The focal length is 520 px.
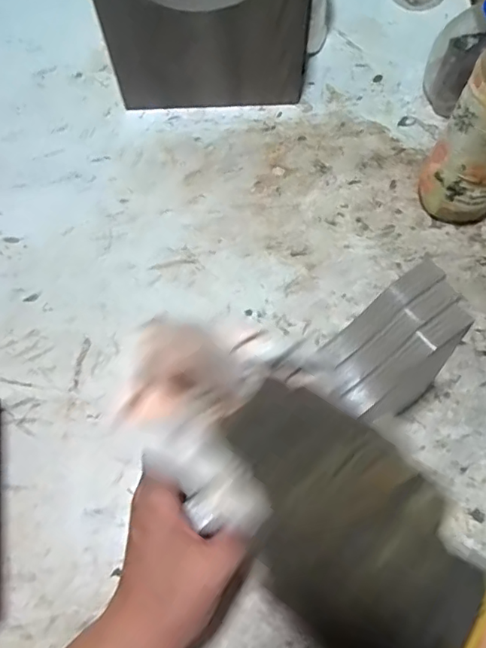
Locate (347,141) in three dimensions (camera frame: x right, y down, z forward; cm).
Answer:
(11.2, -19.7, 54.3)

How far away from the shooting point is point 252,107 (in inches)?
22.08

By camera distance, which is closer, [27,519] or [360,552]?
[360,552]

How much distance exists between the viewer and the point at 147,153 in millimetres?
542

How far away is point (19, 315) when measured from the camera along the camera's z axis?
474 millimetres

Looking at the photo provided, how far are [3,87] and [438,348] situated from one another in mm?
554

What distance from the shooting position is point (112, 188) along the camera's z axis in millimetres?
524

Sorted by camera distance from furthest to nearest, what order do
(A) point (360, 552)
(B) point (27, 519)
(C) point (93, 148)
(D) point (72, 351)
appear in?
(C) point (93, 148) → (D) point (72, 351) → (B) point (27, 519) → (A) point (360, 552)

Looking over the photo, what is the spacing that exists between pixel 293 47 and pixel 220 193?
6.41 inches

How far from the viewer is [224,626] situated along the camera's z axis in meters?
0.383

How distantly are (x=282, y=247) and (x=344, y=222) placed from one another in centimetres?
6.8

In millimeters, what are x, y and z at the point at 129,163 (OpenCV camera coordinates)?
(-120, -171, 537)

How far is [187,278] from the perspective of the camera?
0.484m

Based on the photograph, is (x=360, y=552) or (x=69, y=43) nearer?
(x=360, y=552)

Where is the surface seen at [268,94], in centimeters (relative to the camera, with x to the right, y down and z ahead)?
(2.7, -25.4, 55.1)

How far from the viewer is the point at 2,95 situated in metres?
0.568

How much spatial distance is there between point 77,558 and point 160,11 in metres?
0.464

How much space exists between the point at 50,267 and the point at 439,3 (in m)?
0.572

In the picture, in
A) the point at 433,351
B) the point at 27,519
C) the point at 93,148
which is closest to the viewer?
the point at 433,351

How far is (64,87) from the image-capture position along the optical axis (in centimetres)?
58.0

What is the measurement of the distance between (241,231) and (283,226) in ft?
0.135

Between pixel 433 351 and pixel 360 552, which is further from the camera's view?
pixel 433 351

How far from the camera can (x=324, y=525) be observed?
0.218m
